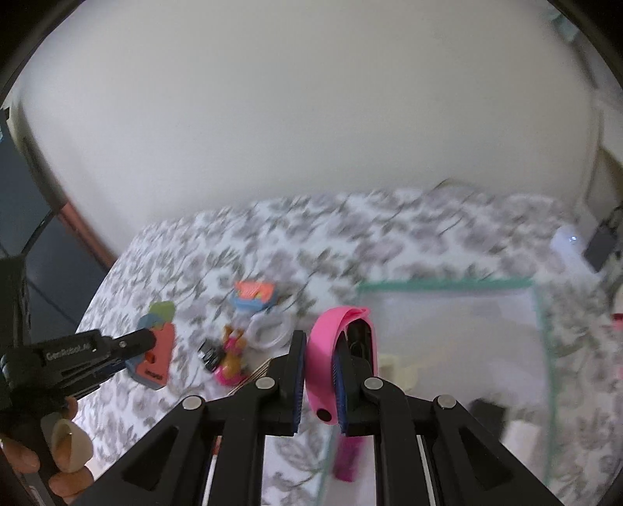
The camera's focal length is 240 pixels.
The range from the camera to the spot at pixel x=192, y=201 is 24.7 inches.
The range from the camera to the spot at pixel x=393, y=185 is 17.5 inches.
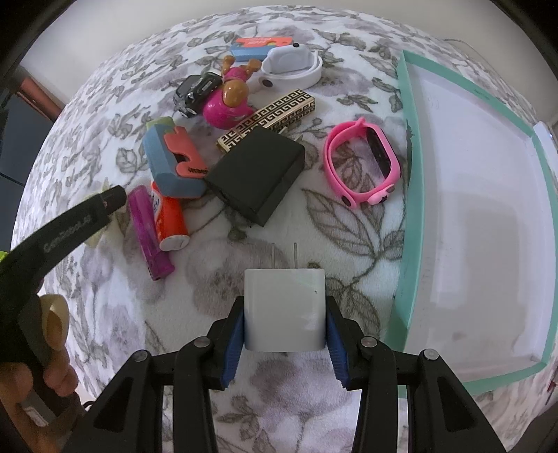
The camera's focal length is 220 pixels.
The range from the camera to the spot at pixel x=260, y=315 is 3.9 inches.
The range from the camera to the spot at pixel x=191, y=126 is 6.3 inches.
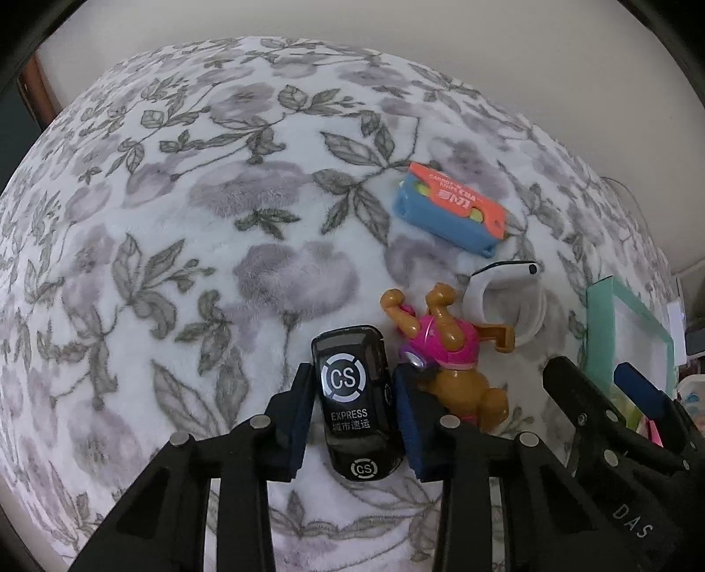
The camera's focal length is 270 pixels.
The range from the camera to the spot at pixel x=285, y=498 is 4.2 inches.
The range from the camera to the spot at pixel x=364, y=190 is 6.3 inches.
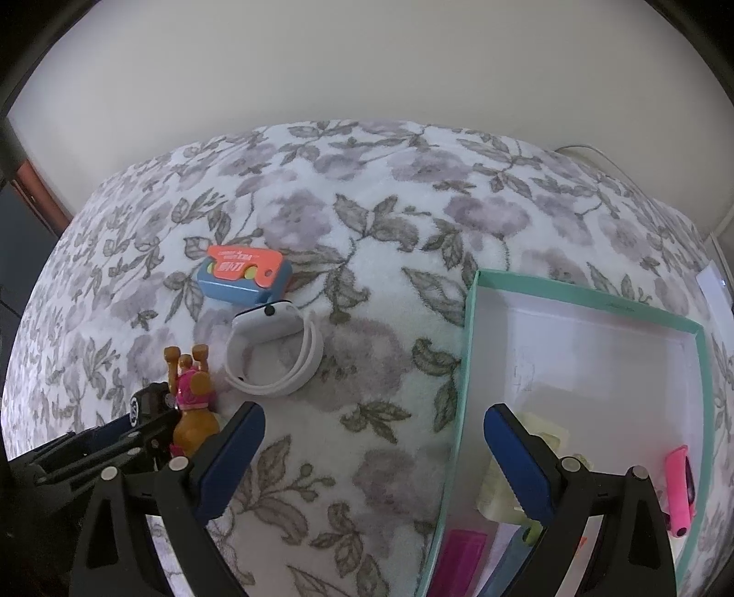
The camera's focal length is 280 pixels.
The range from the camera to the spot at pixel x=309, y=145 is 10.5 inches.
The range from the camera to the spot at pixel x=441, y=199 is 8.2 inches.
